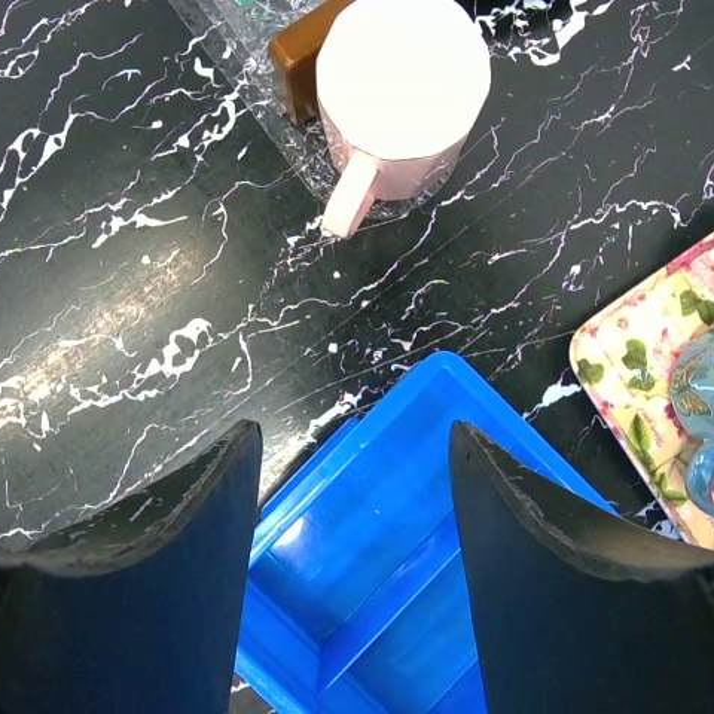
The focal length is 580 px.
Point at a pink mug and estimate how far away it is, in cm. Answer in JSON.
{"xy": [403, 66], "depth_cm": 27.4}
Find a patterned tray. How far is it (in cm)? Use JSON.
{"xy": [624, 350], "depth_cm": 39.4}
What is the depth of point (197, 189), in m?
0.386
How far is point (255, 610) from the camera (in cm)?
34.7
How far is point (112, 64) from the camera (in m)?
0.384
